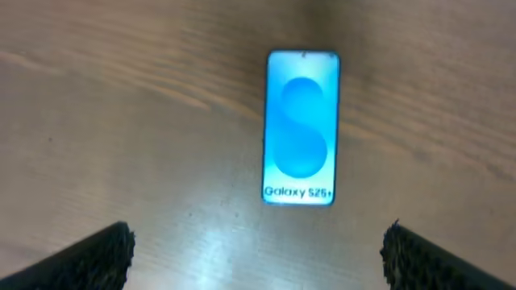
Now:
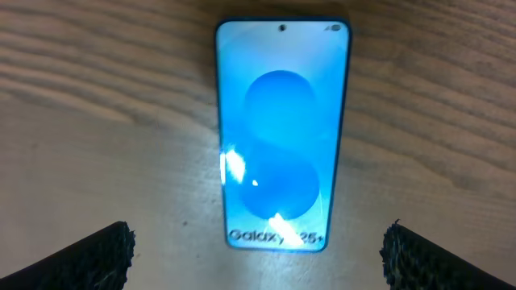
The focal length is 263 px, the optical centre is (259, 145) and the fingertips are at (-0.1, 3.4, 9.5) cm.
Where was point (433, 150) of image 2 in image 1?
[395, 131]
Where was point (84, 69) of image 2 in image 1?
[187, 76]
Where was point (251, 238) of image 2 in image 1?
[280, 193]
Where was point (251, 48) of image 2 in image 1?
[286, 65]
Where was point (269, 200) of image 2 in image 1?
[294, 163]
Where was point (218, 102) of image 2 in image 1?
[265, 96]
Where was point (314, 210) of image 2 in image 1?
[324, 171]
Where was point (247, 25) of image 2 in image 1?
[285, 53]
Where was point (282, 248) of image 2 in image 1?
[302, 202]
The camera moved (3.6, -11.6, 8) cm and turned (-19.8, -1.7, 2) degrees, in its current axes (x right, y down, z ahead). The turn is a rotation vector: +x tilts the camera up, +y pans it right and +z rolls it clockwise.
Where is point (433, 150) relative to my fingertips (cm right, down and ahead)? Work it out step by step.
In image 1: (395, 131)
Lens distortion: small
Without the rotation = (395, 131) rotated by (19.8, 1.7, -2) degrees = (415, 27)
Parallax in y = 27 − 150 = -123 px
Pixels from centre = 27 − 145 = -118 px
Depth = (focal length × move down − pixels from centre × move ahead) / parallax = (263 × (-11.6) − (-118) × 8) / (-123) = (-3050.8 − (-944)) / (-123) = -2106.8 / (-123) = 17.1 cm
Right of the camera = (x − centre x) × depth / focal length = (433 − 259) × 17.1 / 263 = 11.3 cm
Down from the camera = (y − centre y) × depth / focal length = (150 − 145) × 17.1 / 263 = 0.3 cm
From the fingertips = (right, down, depth) − fingertips = (11.3, 0.3, 17.1) − (-0.1, 3.4, 9.5) = (11.4, -3.1, 7.6) cm
Between the fingers? no
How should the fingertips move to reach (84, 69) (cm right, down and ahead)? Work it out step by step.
In image 1: (187, 76)
Lens distortion: small
Without the rotation = (187, 76) rotated by (19.8, 1.7, -2) degrees = (179, -31)
Parallax in y = -31 − 69 = -100 px
Pixels from centre = -31 − 145 = -176 px
Depth = (focal length × move down − pixels from centre × move ahead) / parallax = (263 × (-11.6) − (-176) × 8) / (-100) = (-3050.8 − (-1408)) / (-100) = -1642.8 / (-100) = 16.4 cm
Right of the camera ≈ -11.1 cm
Down from the camera ≈ -4.8 cm
From the fingertips = (right, down, depth) − fingertips = (-11.1, -4.8, 16.4) − (-0.1, 3.4, 9.5) = (-11.0, -8.2, 6.9) cm
Between the fingers? no
